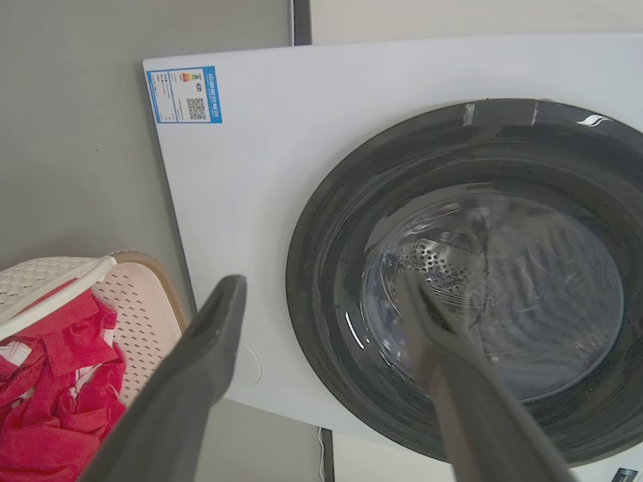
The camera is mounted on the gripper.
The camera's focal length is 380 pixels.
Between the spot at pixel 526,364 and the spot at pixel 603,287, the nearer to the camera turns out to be the spot at pixel 603,287.
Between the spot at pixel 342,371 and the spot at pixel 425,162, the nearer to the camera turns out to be the spot at pixel 425,162.
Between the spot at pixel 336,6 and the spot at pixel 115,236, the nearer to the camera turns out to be the spot at pixel 115,236.
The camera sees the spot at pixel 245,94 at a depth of 47.2 cm.
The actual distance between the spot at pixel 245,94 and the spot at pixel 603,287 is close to 46.7 cm.
